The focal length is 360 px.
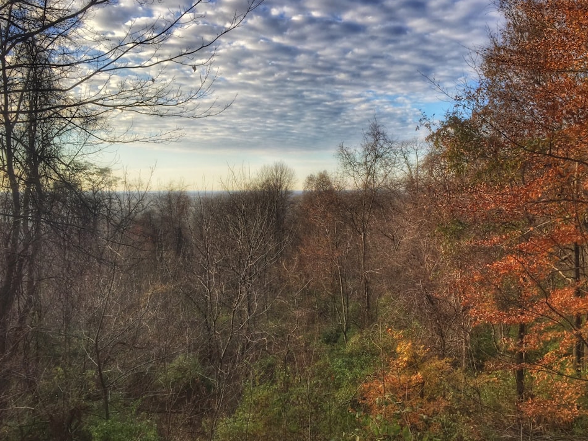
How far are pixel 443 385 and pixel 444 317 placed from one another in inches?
82.2

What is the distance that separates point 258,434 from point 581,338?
6.47 m

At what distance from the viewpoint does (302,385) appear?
29.7 feet

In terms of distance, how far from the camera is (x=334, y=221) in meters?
19.0

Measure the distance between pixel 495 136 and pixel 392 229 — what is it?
38.0 ft

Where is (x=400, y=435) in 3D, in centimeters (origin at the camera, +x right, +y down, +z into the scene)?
(167, 336, 567)

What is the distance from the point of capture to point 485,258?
8405 millimetres

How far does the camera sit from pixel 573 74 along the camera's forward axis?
5.13m

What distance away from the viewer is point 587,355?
8.17 meters

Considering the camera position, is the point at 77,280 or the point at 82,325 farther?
the point at 82,325

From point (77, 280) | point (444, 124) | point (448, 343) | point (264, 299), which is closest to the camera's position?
point (77, 280)

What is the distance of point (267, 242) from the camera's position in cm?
958

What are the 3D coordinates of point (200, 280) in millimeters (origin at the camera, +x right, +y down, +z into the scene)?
(-1972, 1271, 7716)

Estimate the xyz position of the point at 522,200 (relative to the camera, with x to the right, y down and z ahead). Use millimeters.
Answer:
(3765, -338, 5922)

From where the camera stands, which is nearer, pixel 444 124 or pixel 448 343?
pixel 444 124

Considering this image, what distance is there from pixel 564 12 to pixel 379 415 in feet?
18.6

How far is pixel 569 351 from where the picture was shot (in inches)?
388

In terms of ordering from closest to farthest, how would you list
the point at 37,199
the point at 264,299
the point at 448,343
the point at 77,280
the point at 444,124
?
the point at 37,199
the point at 77,280
the point at 444,124
the point at 448,343
the point at 264,299

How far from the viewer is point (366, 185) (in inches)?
771

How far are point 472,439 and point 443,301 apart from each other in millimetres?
4297

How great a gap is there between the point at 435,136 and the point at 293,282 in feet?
25.3

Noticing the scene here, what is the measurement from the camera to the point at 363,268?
17547mm

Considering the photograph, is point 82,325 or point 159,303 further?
point 159,303
